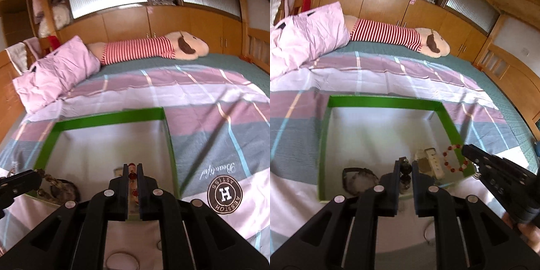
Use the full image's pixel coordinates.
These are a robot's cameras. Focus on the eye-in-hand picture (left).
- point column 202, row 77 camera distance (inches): 19.5
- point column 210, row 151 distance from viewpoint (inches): 9.4
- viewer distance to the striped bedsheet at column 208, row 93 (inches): 15.8
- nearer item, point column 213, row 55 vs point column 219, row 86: point column 219, row 86
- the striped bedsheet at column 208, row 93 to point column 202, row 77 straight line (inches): 6.0
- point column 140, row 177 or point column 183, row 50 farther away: point column 183, row 50
